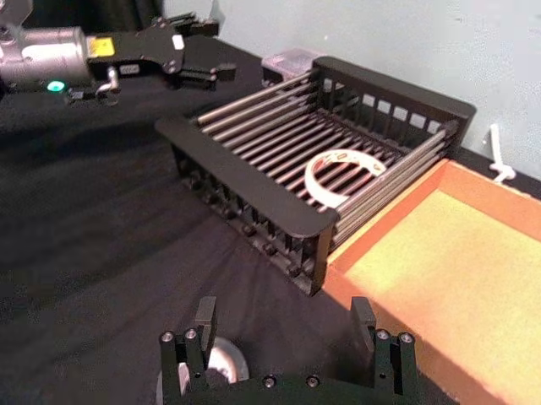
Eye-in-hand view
1. Tell me how far into the scene the roll seen at [320, 188] sits, measured from the camera. Report lengths in mm.
344
2. What distance separates the silver tape seen at [221, 365] from the camera, in mm?
230
3. Is the spot at pixel [16, 77] or is the spot at pixel [263, 123] the farther one from the camera?
spot at pixel [263, 123]
4. Tell me how far into the scene the spot at pixel [137, 241] sits, measured from the camera. Report lengths in mm.
336
5. The spot at pixel [196, 62] or the spot at pixel [248, 278], farther from camera?
spot at pixel [196, 62]
